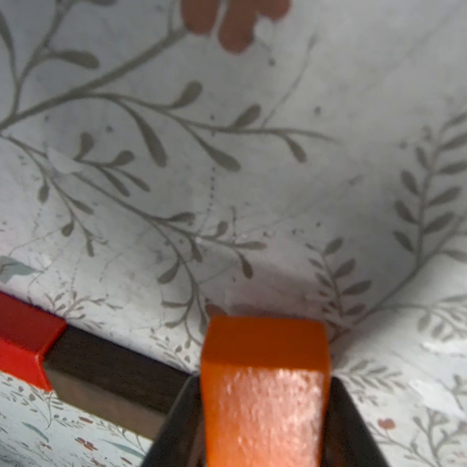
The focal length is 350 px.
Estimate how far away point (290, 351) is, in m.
0.077
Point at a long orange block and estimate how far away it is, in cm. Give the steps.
Pixel: (264, 362)
Endpoints: (203, 413), (325, 413)
Span in pixels = 325 - 203 = 122 px
Actual span ≈ 2.7 cm
Depth = focal length × actual span / span in pixels = 350 × 2.7 / 122 = 7.7 cm
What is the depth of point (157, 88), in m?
0.064
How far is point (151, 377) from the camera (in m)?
0.124
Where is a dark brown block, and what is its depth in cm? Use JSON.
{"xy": [100, 375], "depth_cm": 12.1}
